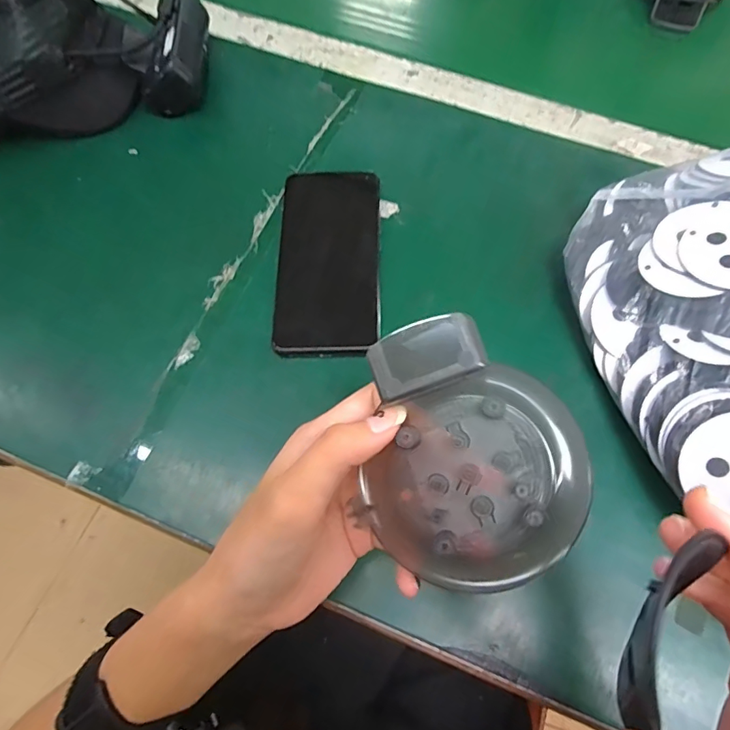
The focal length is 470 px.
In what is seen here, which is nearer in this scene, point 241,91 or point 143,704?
point 143,704

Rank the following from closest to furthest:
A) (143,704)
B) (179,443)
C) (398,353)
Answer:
(398,353), (143,704), (179,443)

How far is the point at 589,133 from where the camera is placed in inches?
15.43

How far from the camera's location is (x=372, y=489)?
191mm

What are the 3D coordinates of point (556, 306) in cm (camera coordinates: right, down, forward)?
(14.0, -4.2, 33.4)

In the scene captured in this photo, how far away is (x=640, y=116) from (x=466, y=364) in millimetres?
863

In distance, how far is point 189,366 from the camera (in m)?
0.327

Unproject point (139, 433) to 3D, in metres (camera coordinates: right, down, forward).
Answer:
(-0.144, 0.045, 0.311)

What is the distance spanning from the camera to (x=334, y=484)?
17.5 centimetres

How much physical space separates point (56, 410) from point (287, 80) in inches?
13.09

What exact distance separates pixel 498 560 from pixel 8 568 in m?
1.255

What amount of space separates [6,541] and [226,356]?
3.608ft

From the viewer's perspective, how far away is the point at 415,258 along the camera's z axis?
13.87 inches

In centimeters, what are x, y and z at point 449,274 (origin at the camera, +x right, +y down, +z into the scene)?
(6.4, -6.6, 35.0)

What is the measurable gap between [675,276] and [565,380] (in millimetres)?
89

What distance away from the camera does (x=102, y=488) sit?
0.974 feet

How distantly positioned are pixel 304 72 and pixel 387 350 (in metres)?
0.369

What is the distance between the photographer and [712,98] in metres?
0.718

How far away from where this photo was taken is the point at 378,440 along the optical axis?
0.587 feet

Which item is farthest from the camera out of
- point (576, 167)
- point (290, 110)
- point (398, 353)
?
point (290, 110)

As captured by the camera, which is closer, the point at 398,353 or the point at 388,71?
the point at 398,353

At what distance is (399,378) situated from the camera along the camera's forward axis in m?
0.176

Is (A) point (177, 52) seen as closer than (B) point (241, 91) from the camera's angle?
Yes
